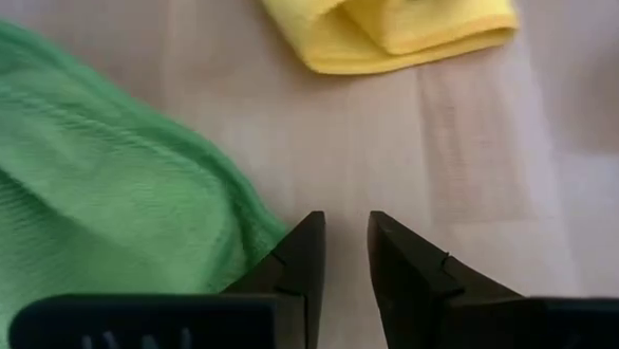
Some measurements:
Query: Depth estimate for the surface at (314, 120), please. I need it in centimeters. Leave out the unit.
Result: 13.0
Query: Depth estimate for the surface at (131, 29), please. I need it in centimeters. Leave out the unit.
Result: 13.7
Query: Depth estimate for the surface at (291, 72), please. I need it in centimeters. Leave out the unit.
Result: 13.4
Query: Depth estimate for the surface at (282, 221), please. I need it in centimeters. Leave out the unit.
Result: 11.7
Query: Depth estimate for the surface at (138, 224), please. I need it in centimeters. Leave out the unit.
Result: 11.2
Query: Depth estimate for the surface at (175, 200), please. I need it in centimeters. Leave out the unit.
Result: 11.3
